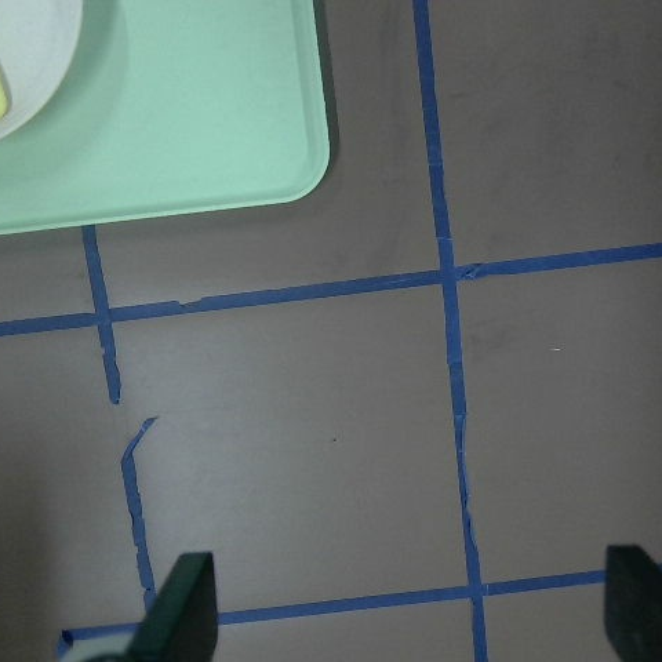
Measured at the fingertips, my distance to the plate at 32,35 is 16.8 inches.
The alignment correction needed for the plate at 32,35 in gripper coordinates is 9.0 inches left and 8.9 inches up.
